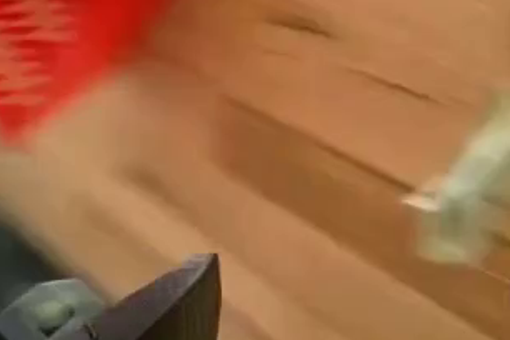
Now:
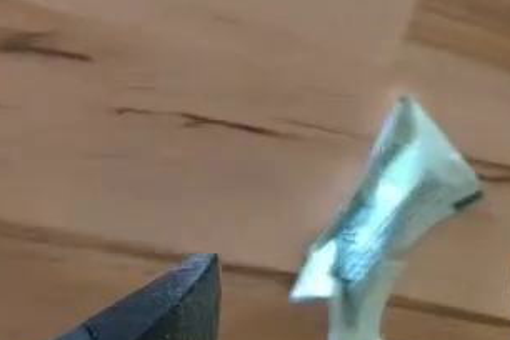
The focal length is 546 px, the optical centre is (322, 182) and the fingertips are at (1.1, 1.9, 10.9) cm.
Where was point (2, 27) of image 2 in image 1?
[298, 15]
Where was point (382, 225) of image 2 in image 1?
[482, 176]
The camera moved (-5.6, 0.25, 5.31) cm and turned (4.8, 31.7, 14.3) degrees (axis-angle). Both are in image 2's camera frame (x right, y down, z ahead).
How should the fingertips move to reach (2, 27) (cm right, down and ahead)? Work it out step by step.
Same point in image 1: (298, 15)
Lens distortion: small
Corrected for the turn = (298, 15) rotated by (-4.8, -31.7, -14.3) degrees = (-89, 89)
Shift in x = -89 - 2 = -91 px
Pixels from centre = -89 - 322 = -411 px
Depth = (focal length · move right - pixels from centre · move ahead) / shift = (546 · (-5.6) - (-411) · 5.31) / (-91) = (-3057.6 - (-2182.41)) / (-91) = -875.19 / (-91) = 9.6 cm
Right of the camera = (x - centre x) · depth / focal length = (2 - 322) · 9.6 / 546 = -5.6 cm
Down from the camera = (y - centre y) · depth / focal length = (27 - 182) · 9.6 / 546 = -2.7 cm
From the fingertips = (right, down, depth) - fingertips = (-5.6, -2.7, 9.6) - (1.1, 1.9, 10.9) = (-6.7, -4.6, -1.3) cm
Is that point where the fingertips would close? no
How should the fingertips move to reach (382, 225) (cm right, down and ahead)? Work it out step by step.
Same point in image 1: (482, 176)
Lens distortion: small
Corrected for the turn = (482, 176) rotated by (-4.8, -31.7, -14.3) degrees = (174, 222)
Shift in x = 174 - 382 = -208 px
Pixels from centre = 174 - 322 = -148 px
Depth = (focal length · move right - pixels from centre · move ahead) / shift = (546 · (-5.6) - (-148) · 5.31) / (-208) = (-3057.6 - (-785.88)) / (-208) = -2271.72 / (-208) = 10.9 cm
Right of the camera = (x - centre x) · depth / focal length = (382 - 322) · 10.9 / 546 = 1.2 cm
Down from the camera = (y - centre y) · depth / focal length = (225 - 182) · 10.9 / 546 = 0.9 cm
From the fingertips = (right, down, depth) - fingertips = (1.2, 0.9, 10.9) - (1.1, 1.9, 10.9) = (0.1, -1.0, 0.0) cm
Is that point where the fingertips would close? yes
